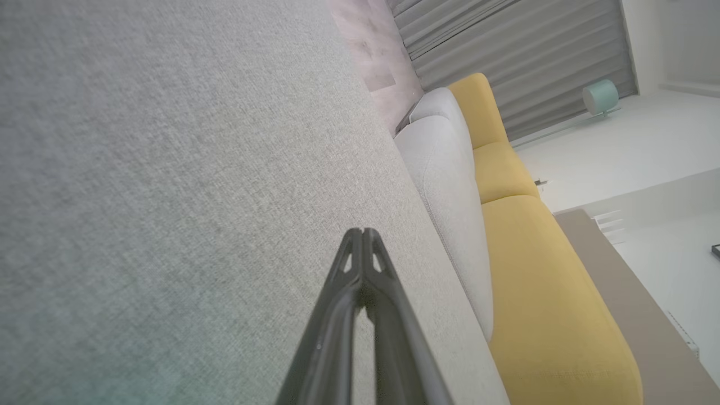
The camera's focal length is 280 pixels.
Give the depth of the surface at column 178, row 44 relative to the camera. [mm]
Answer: 131 millimeters
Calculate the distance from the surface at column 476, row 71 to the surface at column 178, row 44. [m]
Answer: 3.626 meters
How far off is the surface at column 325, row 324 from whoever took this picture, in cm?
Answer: 6.5 centimeters
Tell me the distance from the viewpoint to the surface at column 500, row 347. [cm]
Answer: 82.1 centimeters
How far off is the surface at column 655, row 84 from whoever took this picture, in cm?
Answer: 266.3 centimeters
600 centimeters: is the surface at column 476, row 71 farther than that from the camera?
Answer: No
